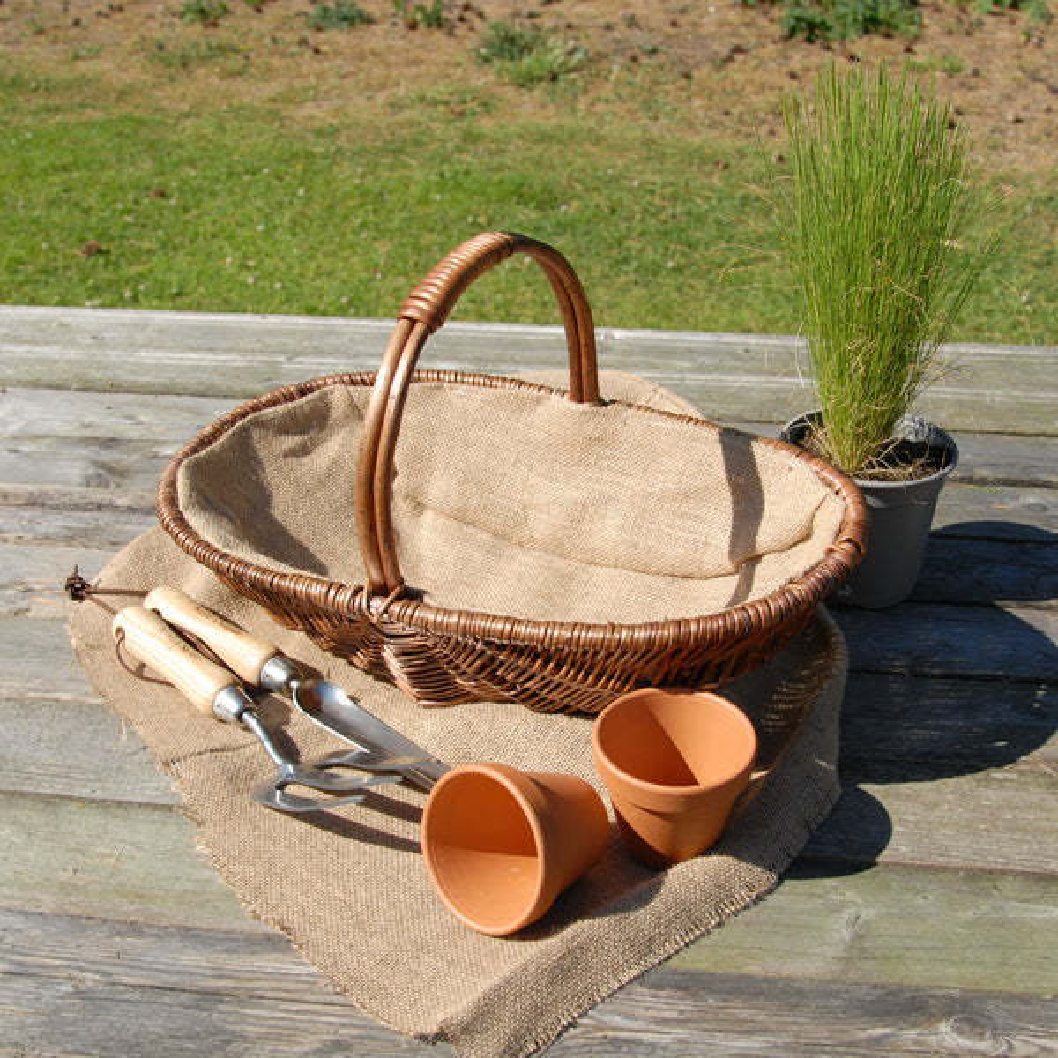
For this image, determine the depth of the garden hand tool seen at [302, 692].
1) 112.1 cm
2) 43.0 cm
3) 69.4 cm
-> 1) 112.1 cm
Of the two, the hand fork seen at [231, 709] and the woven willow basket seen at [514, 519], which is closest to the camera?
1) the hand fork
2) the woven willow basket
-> 1) the hand fork
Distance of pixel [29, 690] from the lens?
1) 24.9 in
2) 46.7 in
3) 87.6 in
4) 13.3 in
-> 2) 46.7 in
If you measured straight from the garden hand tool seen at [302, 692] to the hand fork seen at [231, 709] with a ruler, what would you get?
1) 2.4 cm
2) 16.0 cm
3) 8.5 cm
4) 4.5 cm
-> 4) 4.5 cm
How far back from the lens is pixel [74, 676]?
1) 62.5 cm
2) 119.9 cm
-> 2) 119.9 cm
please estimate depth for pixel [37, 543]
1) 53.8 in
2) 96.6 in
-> 1) 53.8 in
